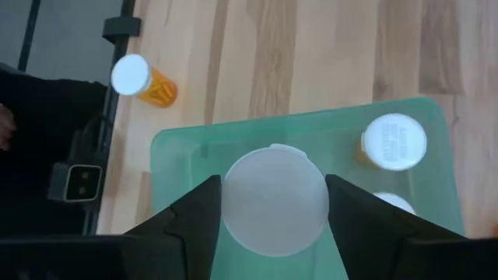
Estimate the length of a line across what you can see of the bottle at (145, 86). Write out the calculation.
Physical span ≈ 7.3 cm
Opposite edges: (116, 63), (167, 105)
Span in the image = √((167 − 116)² + (105 − 63)²) = 66 px
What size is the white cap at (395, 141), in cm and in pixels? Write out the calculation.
Physical span ≈ 4.4 cm
Opposite edges: (374, 120), (417, 163)
Span in the image = √((417 − 374)² + (163 − 120)²) = 61 px
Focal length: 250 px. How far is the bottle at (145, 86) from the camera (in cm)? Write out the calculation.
Distance = focal length × physical span ÷ span in the image = 250 × 7.3 ÷ 66 = 27.7 cm
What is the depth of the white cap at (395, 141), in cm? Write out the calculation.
Distance = focal length × physical span ÷ span in the image = 250 × 4.4 ÷ 61 = 18.0 cm
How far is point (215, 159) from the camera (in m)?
0.30
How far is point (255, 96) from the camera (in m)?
0.30
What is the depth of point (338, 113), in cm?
22.2
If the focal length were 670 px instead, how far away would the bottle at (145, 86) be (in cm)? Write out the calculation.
Distance = focal length × physical span ÷ span in the image = 670 × 7.3 ÷ 66 = 74.1 cm
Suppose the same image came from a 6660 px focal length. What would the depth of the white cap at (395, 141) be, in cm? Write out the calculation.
Distance = focal length × physical span ÷ span in the image = 6660 × 4.4 ÷ 61 = 480.4 cm
